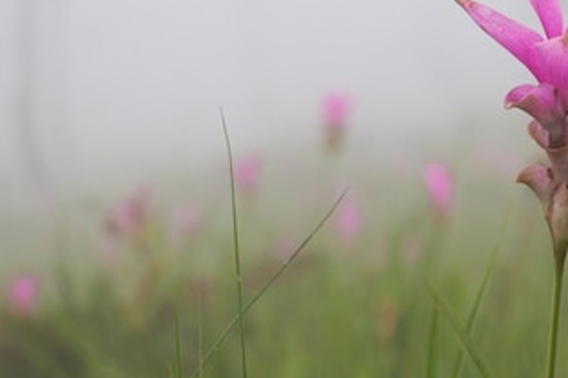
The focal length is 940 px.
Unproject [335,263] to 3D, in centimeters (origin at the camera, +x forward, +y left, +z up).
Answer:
(286, -16, -23)

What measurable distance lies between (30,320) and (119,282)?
0.45 m

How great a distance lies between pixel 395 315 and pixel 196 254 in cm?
177

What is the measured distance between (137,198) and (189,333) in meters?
0.43

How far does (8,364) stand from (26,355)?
0.06 m

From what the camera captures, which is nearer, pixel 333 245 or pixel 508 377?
pixel 508 377

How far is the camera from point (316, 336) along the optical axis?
2644 mm

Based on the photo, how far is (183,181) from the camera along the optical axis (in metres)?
18.7

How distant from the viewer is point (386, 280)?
2561 millimetres

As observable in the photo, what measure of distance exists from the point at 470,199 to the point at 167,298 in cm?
694

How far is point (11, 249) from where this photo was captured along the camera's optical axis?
13.5 m

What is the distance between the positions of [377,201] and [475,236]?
4522 millimetres

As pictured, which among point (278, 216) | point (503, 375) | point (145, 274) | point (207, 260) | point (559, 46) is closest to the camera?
point (559, 46)

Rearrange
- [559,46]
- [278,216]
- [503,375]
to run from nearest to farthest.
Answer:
[559,46], [503,375], [278,216]

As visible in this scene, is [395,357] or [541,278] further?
[541,278]

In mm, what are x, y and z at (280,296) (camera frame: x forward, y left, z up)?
(3159, 10, -361)

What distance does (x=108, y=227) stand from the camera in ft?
8.58

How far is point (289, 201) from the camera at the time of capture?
13778 millimetres

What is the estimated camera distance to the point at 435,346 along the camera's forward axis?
3.31 ft

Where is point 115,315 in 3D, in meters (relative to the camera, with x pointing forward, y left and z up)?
(2.82, 0.49, -0.37)

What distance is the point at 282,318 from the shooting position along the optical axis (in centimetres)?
300

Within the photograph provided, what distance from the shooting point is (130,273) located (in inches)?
132

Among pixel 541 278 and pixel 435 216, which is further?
pixel 541 278
